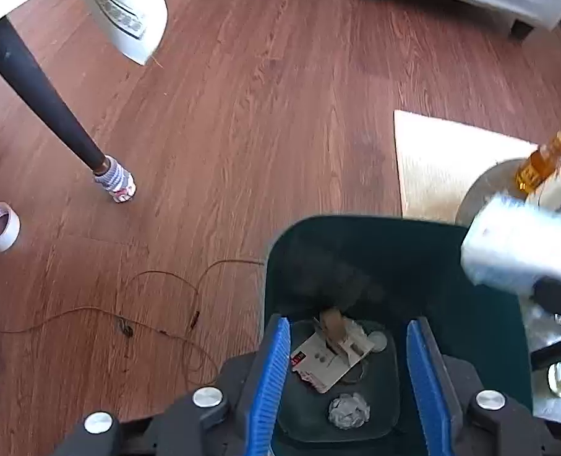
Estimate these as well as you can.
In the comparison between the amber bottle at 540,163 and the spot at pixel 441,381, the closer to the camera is the spot at pixel 441,381.
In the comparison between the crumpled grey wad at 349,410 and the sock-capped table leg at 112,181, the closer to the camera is the crumpled grey wad.
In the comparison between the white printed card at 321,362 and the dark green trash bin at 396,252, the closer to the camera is the dark green trash bin.
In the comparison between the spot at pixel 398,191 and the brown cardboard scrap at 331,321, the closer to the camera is the brown cardboard scrap at 331,321.
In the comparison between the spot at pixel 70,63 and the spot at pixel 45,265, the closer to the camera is the spot at pixel 45,265.
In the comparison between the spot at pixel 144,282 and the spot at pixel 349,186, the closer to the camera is the spot at pixel 144,282.
